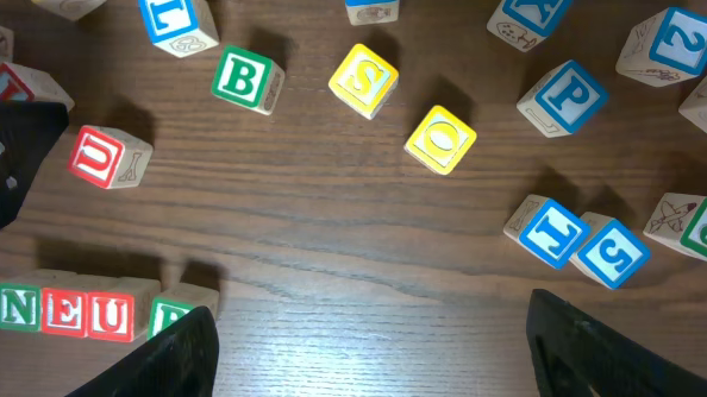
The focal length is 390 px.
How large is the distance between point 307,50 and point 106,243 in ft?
0.63

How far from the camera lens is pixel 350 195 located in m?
0.25

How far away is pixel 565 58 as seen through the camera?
0.23 metres

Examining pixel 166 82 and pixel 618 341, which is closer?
pixel 618 341

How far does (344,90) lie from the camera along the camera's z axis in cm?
21.6

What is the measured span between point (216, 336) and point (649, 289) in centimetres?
26.5

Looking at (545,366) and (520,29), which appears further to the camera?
(520,29)

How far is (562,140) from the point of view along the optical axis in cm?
23.7

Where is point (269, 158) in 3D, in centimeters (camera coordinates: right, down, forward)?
(-5.5, -2.6, 25.4)

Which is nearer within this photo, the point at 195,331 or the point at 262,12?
the point at 195,331

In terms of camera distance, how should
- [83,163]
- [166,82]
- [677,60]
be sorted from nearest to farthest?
[677,60] < [83,163] < [166,82]

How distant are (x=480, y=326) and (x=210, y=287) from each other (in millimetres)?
183

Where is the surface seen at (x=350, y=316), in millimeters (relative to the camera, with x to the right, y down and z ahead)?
(-2, 79, 259)

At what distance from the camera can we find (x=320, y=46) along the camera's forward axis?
245 mm

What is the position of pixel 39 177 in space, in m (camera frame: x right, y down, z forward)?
(-0.217, -0.014, 0.269)

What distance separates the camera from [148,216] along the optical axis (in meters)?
0.27

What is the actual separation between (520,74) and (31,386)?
401 mm

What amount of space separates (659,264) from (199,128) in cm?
30.9

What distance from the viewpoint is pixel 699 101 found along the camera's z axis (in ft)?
0.71

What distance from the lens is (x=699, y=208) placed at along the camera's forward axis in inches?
8.07

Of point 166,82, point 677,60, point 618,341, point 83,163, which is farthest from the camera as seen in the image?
point 166,82

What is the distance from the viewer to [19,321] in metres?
0.25

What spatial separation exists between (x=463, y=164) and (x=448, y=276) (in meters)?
0.07
